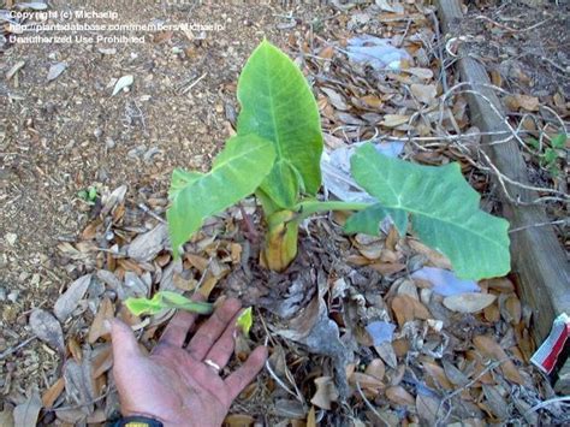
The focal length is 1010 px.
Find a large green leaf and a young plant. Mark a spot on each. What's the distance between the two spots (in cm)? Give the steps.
Large green leaf: pixel (281, 123), depth ≈ 123.2 cm
Young plant: pixel (297, 181), depth ≈ 125.4 cm
Gap across the image ≈ 7.3 cm
Depth gap = 125.4 − 123.2 = 2.2 cm
Straight-line distance = √(gap across the image² + depth gap²) = √(7.3² + 2.2²) = 7.6 cm
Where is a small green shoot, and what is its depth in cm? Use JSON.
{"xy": [166, 303], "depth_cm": 126.1}
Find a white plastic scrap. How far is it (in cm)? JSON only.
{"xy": [342, 171], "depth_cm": 154.9}
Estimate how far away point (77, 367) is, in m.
1.375
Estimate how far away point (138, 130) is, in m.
1.576
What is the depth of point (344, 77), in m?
1.712
